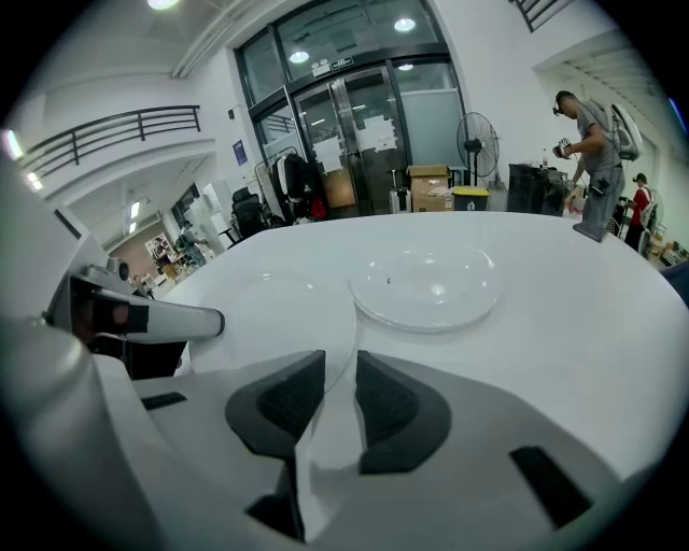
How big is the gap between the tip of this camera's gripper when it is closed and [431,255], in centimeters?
17.4

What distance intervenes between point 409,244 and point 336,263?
0.392 feet

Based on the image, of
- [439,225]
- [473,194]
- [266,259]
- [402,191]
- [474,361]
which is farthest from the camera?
[402,191]

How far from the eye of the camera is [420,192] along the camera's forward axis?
177.4 cm

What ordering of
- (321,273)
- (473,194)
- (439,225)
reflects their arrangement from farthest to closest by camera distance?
(473,194) → (439,225) → (321,273)

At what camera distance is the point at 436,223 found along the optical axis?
0.961 ft

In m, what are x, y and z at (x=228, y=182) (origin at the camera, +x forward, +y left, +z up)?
(2.809, 2.480, 1.937)

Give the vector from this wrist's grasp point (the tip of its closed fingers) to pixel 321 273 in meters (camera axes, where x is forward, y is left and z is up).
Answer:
(0.128, 0.026, 0.050)

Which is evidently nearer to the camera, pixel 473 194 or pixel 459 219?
pixel 459 219

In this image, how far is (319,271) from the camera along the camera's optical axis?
0.241 meters

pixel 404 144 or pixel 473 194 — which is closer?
pixel 473 194

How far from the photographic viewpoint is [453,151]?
1786 millimetres

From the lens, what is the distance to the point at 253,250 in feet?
1.415

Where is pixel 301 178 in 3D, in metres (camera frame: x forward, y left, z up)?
(2.273, 0.647, 1.458)

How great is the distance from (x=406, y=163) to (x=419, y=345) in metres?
2.777

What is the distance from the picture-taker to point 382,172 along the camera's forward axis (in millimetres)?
2309

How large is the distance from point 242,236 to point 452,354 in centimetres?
267.9

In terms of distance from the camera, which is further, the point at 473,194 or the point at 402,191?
the point at 402,191

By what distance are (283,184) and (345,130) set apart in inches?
50.98

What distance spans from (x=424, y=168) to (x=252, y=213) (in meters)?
2.402

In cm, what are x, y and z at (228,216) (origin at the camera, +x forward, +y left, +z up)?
(300.9, 250.4, 120.5)

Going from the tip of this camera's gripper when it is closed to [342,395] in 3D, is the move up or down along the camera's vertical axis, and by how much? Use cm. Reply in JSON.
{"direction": "down", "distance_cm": 3.5}

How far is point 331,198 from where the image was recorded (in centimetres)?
283.4

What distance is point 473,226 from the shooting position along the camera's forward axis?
248 mm

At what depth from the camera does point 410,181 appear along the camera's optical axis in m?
2.026

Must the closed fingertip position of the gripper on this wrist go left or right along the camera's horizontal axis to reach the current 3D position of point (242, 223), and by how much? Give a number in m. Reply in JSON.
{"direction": "left", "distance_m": 1.421}

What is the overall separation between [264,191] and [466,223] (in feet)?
11.142
